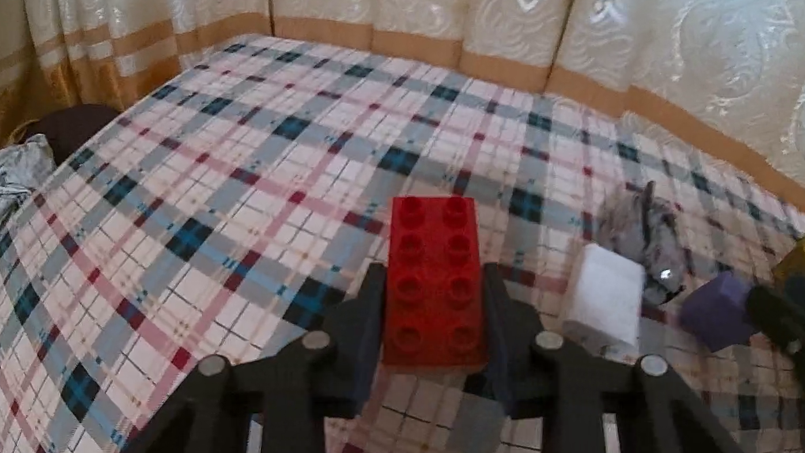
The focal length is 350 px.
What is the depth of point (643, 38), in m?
0.266
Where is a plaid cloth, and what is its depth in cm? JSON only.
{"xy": [226, 211], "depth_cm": 17.4}
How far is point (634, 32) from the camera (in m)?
0.253
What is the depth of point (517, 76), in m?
0.321
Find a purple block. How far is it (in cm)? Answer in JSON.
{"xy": [713, 313], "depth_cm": 13.4}
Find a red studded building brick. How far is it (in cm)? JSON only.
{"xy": [434, 310], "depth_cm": 10.1}
